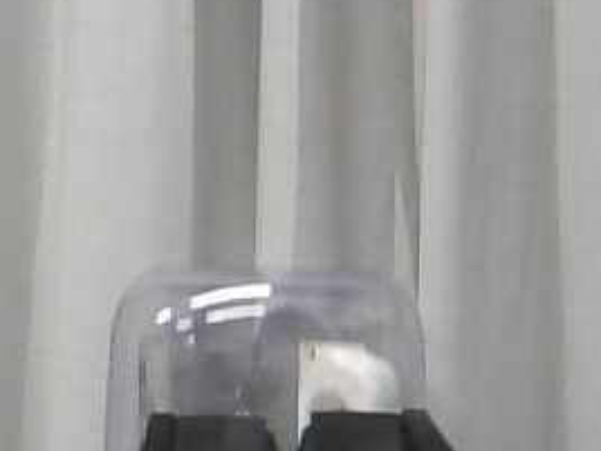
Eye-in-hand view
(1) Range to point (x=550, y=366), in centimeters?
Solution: 82.1 cm
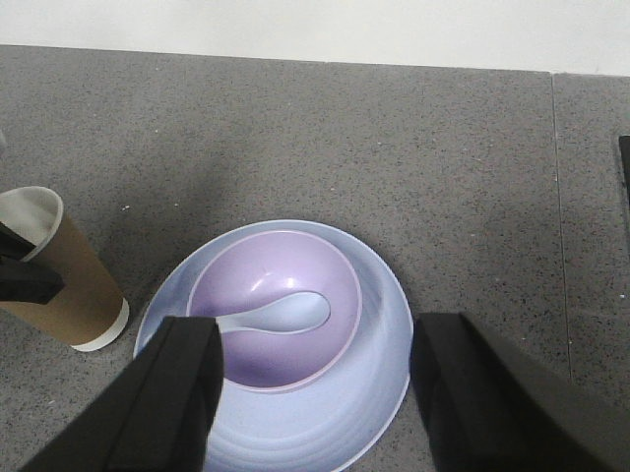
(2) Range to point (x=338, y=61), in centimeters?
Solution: 63.3 cm
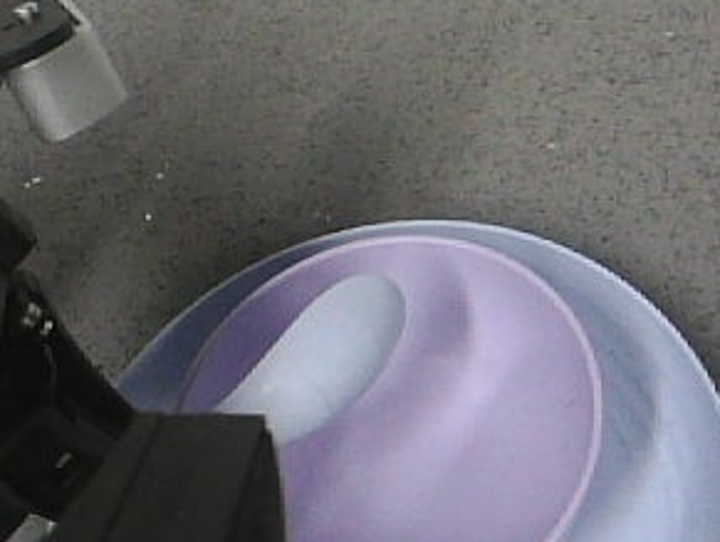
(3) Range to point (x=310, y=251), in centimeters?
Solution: 46.3 cm
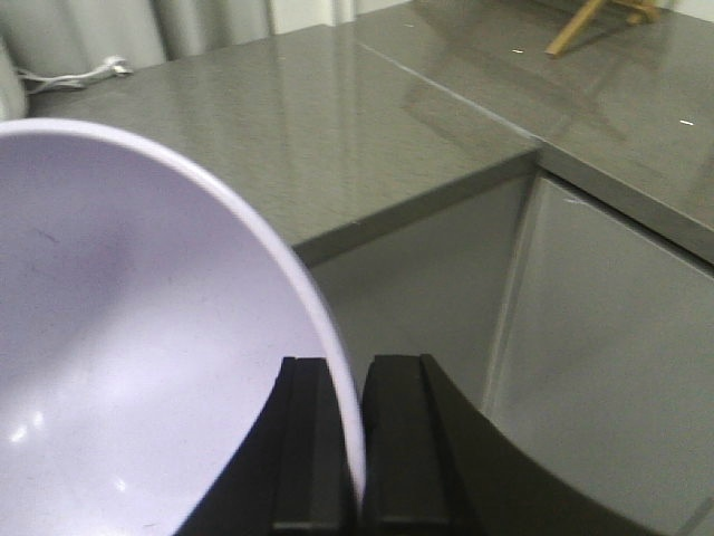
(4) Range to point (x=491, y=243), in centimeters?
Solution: 83.4 cm
